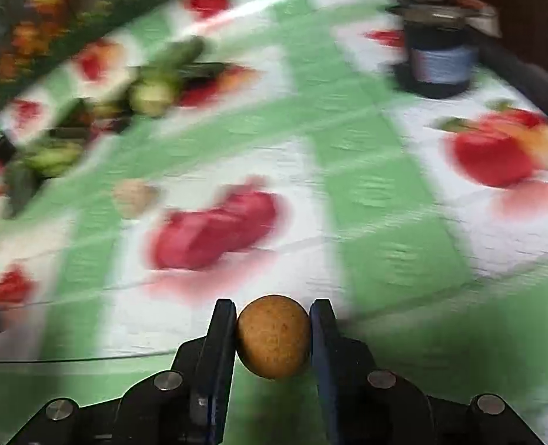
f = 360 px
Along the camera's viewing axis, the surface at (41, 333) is 19.9cm out.
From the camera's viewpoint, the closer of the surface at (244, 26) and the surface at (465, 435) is the surface at (465, 435).
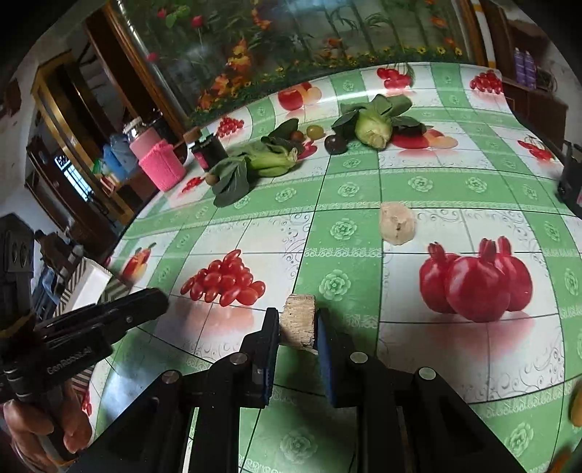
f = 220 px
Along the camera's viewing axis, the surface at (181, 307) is 18.5cm out.
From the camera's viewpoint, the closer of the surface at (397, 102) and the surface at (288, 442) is the surface at (288, 442).
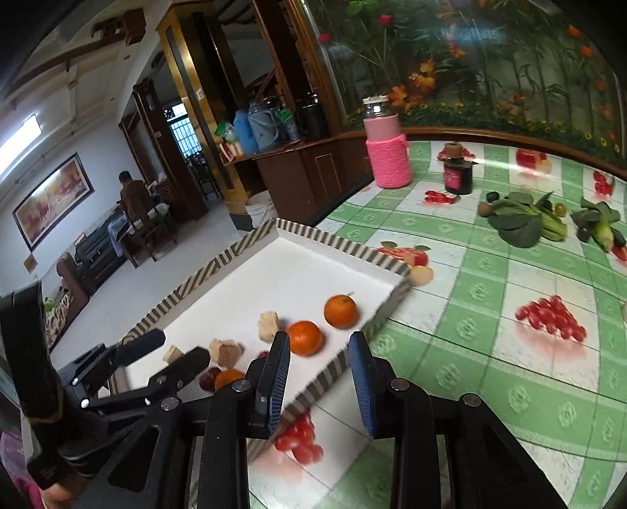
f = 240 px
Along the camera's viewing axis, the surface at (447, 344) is 18.5cm out.
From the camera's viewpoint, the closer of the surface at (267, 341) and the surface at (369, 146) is the surface at (267, 341).
